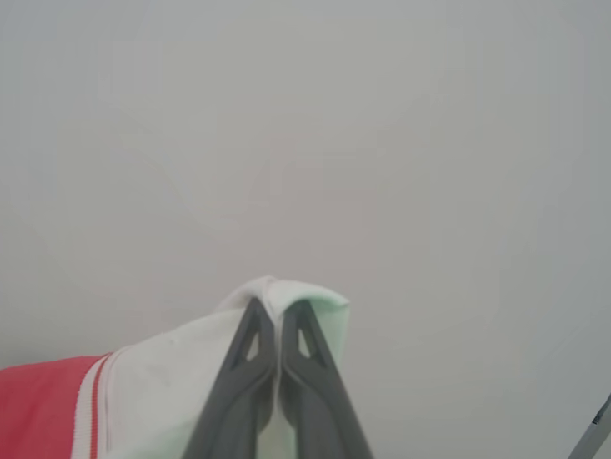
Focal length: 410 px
(1) What distance separates the surface at (120, 196) from the camera? (Unit: inches) A rough figure will do. Say it as you would aloud.
Solution: twenty-one inches
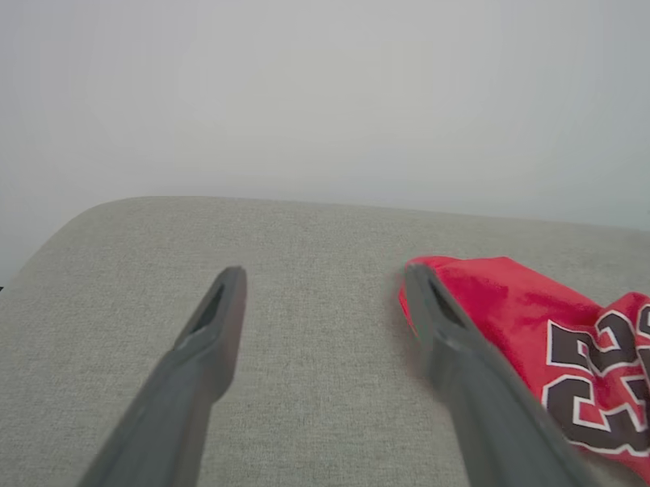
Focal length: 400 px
(2) What distance separates the surface at (176, 132) from the camera? (Unit: inches) A rough figure will do. Say it as you would aloud.
Solution: twenty-two inches
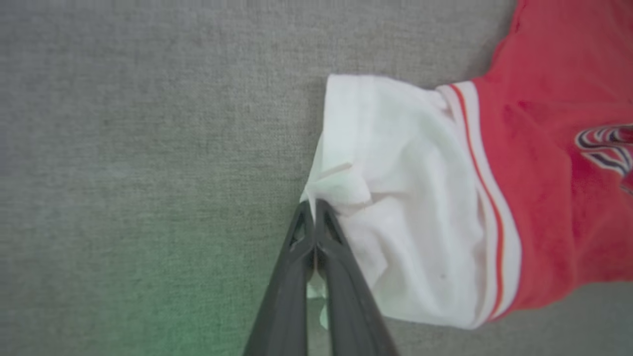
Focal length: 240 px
(3) What distance separates the surface at (78, 316) from the camera? (Unit: inches) A rough figure will do. Say it as you would aloud.
Solution: three inches
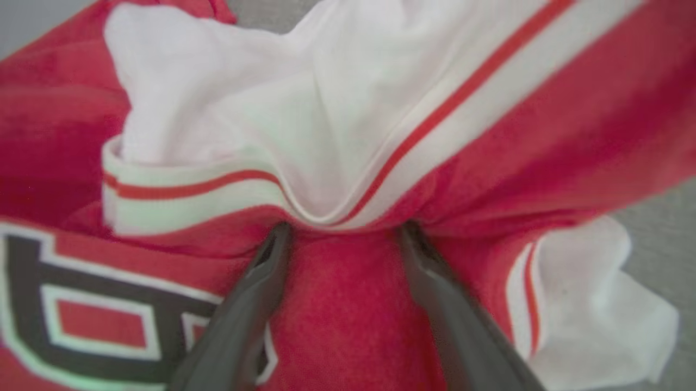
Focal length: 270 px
(4) What distance separates the surface at (419, 254) from the camera? (Unit: inches) A rough figure will do. Say it as you would aloud.
Solution: three inches
